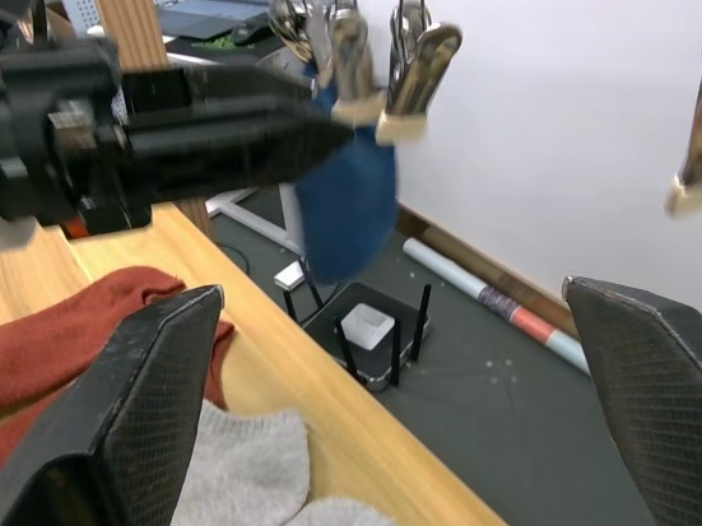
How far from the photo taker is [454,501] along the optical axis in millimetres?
240

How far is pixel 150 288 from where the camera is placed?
360 millimetres

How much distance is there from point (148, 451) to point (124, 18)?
50.0 cm

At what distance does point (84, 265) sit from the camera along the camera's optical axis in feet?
1.354

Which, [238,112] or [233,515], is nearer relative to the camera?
[238,112]

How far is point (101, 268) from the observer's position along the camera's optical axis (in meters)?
0.409

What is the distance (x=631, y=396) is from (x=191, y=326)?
0.075 meters

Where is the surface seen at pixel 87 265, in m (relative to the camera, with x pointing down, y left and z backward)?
(0.002, 0.220, -0.414)

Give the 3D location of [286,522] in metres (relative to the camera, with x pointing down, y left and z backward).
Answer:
(0.119, 0.030, -0.232)

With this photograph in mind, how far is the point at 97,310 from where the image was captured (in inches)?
14.26

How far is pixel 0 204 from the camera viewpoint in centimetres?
14.1

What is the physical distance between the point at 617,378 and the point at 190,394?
74mm

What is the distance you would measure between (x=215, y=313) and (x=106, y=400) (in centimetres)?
4.0

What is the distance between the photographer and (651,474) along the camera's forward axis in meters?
0.077

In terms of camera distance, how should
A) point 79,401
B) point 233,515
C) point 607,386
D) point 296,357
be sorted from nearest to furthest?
point 79,401 → point 607,386 → point 233,515 → point 296,357

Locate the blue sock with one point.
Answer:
(347,204)

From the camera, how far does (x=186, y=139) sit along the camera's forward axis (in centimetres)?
14.4

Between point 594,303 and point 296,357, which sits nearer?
point 594,303
